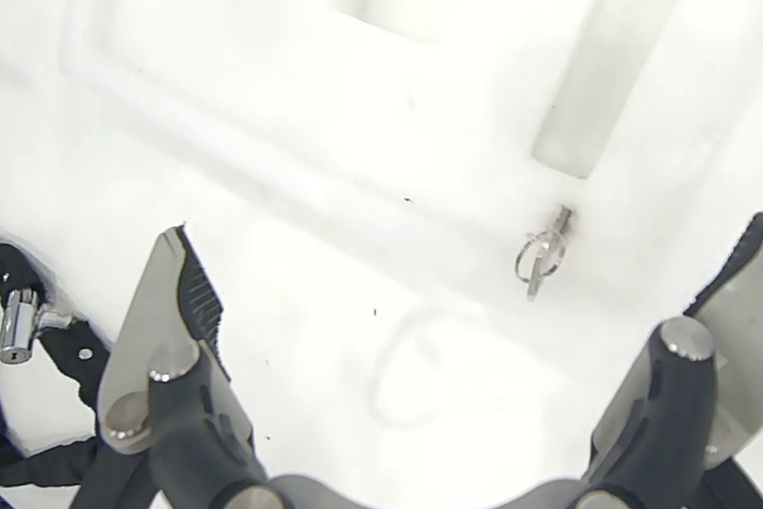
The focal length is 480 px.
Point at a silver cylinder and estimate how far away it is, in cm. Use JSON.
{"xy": [19, 323], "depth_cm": 28.4}
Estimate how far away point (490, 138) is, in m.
0.18
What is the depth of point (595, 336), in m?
0.17
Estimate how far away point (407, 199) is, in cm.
19.1
